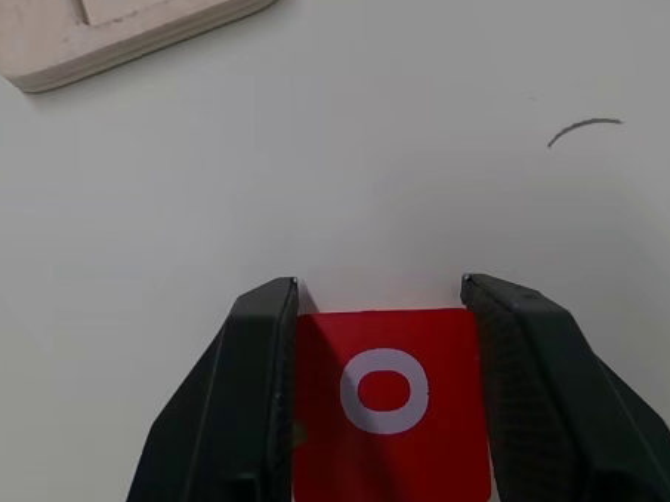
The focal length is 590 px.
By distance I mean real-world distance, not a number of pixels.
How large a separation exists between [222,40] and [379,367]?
7.0 centimetres

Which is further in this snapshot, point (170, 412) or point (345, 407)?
point (345, 407)

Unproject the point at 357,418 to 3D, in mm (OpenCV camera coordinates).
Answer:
(3, 26, 91)

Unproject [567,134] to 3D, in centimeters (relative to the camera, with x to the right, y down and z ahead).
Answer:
(4.3, -2.2, 10.9)

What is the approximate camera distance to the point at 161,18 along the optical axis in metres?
0.11

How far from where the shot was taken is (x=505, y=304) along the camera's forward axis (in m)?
0.08

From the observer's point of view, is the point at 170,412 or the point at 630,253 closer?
the point at 170,412

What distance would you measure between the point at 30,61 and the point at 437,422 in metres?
0.10

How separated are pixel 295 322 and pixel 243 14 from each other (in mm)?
62

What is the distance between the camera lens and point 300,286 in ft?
0.35

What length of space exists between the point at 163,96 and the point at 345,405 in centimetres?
6.7

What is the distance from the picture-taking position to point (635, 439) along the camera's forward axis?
6.2 cm

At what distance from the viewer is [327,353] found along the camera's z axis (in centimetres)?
9.2

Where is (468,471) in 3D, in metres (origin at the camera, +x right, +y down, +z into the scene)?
(0.020, 0.033, 0.089)

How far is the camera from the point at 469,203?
0.11 m

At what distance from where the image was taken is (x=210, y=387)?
0.222 ft

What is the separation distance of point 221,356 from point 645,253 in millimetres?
78

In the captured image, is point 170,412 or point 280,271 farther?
point 280,271

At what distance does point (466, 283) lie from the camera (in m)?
0.10

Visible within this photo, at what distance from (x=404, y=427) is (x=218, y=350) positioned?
0.03 meters

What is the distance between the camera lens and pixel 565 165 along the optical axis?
0.11m
